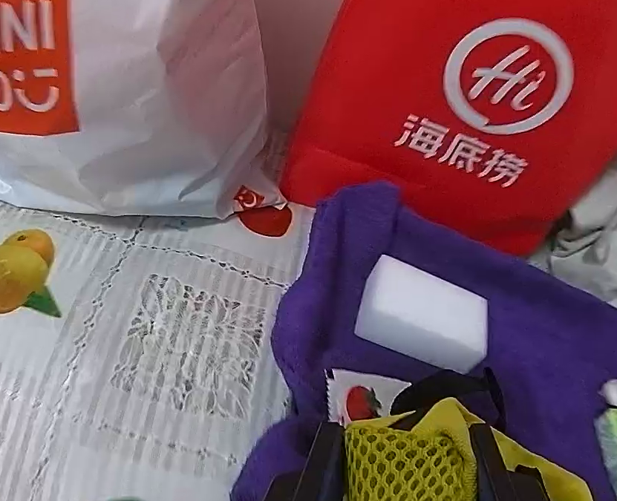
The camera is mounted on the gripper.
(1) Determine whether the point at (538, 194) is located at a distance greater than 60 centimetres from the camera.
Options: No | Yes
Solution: No
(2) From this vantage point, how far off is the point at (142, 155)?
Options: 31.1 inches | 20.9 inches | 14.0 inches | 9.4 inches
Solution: 9.4 inches
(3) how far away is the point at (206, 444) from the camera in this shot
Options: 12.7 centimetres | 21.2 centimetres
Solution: 21.2 centimetres
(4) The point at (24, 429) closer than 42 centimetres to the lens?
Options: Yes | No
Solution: Yes
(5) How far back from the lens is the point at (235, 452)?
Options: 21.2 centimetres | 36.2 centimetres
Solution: 21.2 centimetres
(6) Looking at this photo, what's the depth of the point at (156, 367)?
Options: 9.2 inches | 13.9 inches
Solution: 9.2 inches
